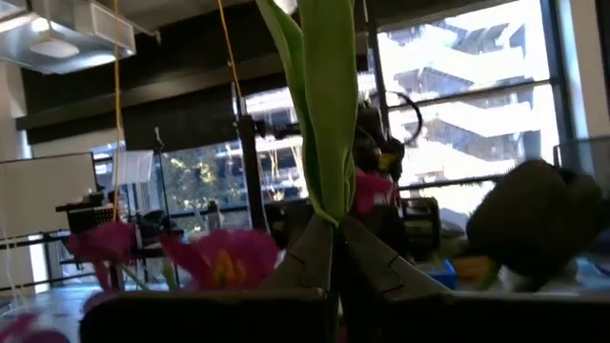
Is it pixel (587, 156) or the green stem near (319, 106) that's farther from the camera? Pixel (587, 156) is deeper.
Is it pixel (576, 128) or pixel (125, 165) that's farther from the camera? Pixel (125, 165) is deeper.
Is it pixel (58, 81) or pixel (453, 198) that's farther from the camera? Pixel (58, 81) is deeper.
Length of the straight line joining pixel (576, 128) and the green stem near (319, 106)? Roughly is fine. Somewhere around 382 centimetres.
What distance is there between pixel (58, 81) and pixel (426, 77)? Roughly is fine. ~451 centimetres
